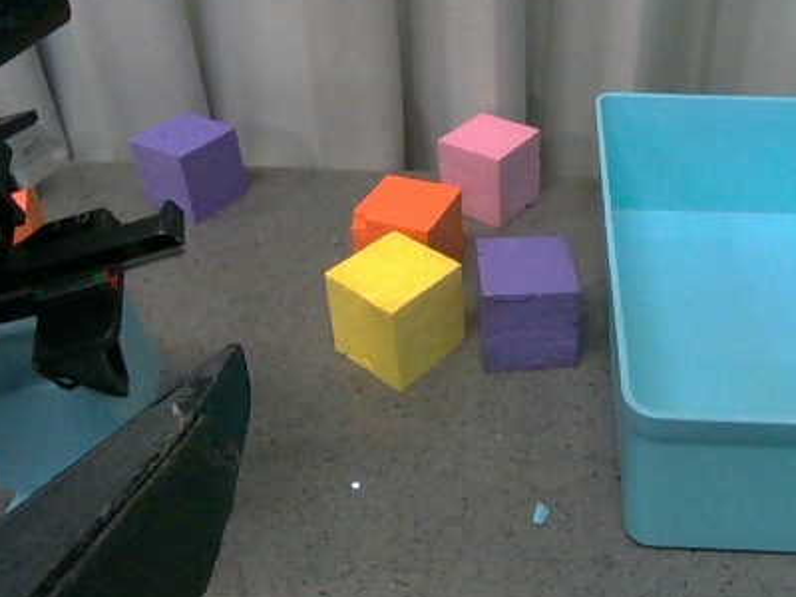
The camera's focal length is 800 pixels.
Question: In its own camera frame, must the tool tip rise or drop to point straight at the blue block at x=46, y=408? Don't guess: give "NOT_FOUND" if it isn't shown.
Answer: down

